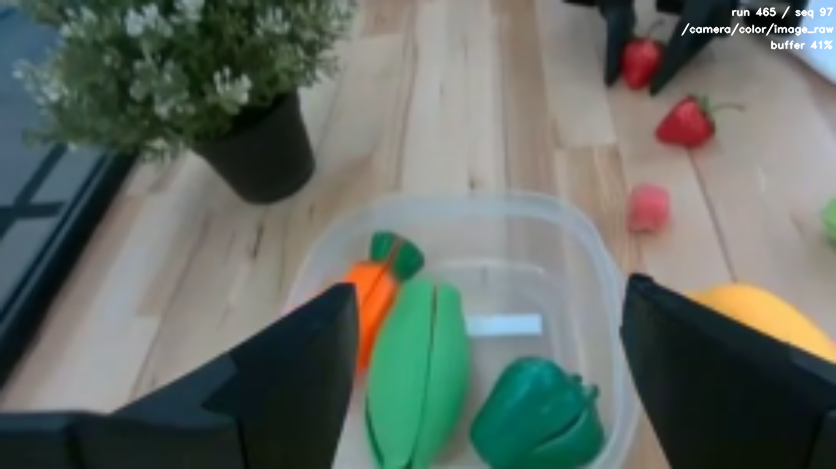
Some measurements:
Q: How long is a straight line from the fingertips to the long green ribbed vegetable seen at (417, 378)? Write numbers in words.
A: Fifteen centimetres.
